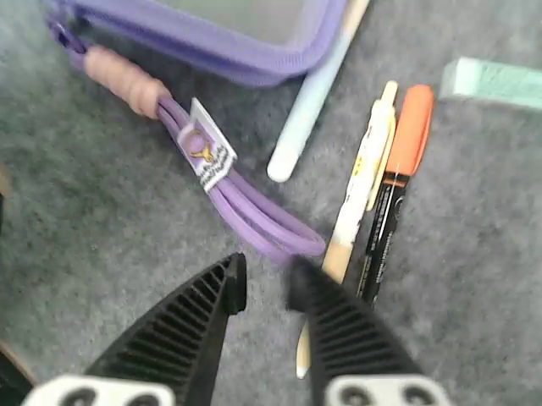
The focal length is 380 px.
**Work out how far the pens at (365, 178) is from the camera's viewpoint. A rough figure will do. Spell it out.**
Seventeen centimetres

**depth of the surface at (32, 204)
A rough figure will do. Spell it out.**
Seventeen centimetres

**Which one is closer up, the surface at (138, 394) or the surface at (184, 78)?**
The surface at (138, 394)

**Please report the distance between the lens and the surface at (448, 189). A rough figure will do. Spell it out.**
Nineteen centimetres

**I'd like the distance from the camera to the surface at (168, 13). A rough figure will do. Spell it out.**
Fifteen centimetres

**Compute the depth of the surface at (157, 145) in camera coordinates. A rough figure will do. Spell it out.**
Eighteen centimetres

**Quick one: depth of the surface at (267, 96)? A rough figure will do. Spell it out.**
Eighteen centimetres

